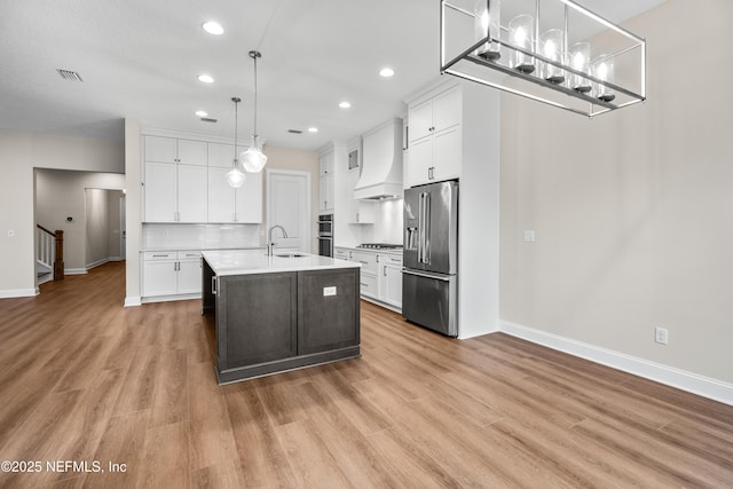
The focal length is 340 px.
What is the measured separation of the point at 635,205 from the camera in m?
2.85

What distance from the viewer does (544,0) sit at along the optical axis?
257cm

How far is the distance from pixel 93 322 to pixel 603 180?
5979mm

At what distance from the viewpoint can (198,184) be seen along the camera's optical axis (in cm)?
596

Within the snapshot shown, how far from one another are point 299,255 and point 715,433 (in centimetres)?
370

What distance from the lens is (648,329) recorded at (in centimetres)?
279

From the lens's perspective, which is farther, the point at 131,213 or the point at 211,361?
the point at 131,213

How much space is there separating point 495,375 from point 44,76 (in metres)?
5.59

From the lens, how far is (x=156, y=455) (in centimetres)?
182

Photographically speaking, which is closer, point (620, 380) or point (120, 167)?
point (620, 380)

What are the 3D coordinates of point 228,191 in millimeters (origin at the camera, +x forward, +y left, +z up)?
(6184, 2490, 951)

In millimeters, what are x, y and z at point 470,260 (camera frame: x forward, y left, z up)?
(3844, -1163, -180)

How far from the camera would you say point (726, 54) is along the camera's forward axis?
2387mm

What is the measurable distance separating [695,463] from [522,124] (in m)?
3.15

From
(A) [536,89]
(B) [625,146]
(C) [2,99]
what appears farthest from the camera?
(C) [2,99]

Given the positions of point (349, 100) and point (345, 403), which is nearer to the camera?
point (345, 403)

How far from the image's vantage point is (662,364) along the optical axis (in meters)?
2.71

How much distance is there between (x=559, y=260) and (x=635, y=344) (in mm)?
932

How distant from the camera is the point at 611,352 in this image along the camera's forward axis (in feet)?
9.93

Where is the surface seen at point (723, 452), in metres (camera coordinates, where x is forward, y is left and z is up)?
(1.85, -1.92, -1.12)

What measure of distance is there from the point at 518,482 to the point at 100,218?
1299 cm

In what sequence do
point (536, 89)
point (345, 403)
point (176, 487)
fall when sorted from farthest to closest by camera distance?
point (536, 89)
point (345, 403)
point (176, 487)

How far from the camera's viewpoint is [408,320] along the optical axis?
14.6 ft
